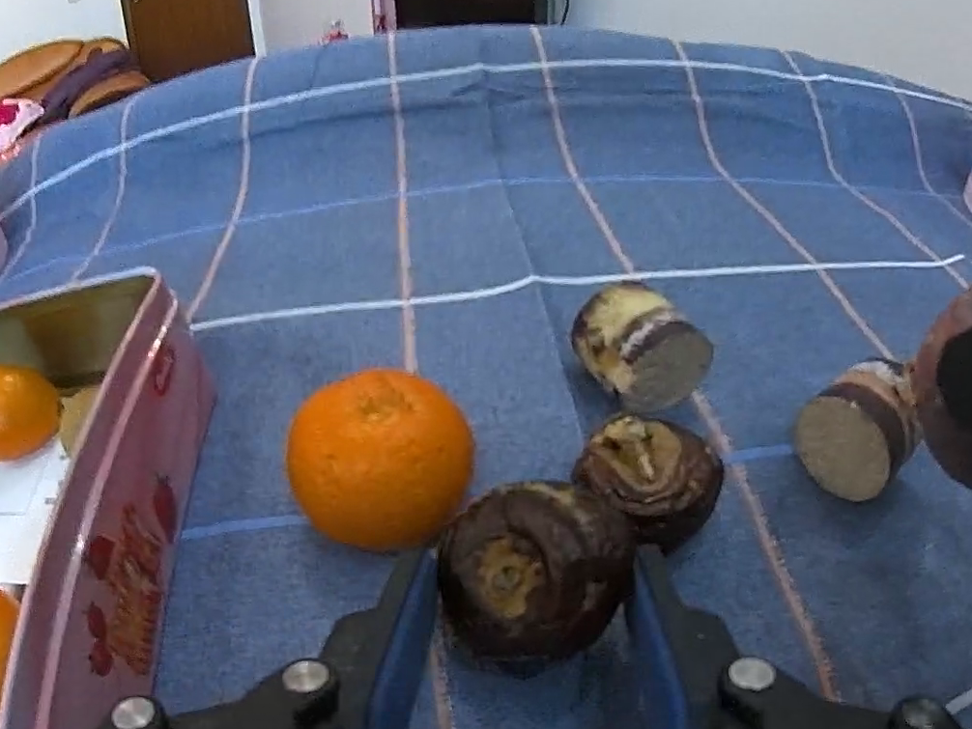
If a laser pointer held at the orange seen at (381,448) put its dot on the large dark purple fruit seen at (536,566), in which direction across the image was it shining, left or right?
right
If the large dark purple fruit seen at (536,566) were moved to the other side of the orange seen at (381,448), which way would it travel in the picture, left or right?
left
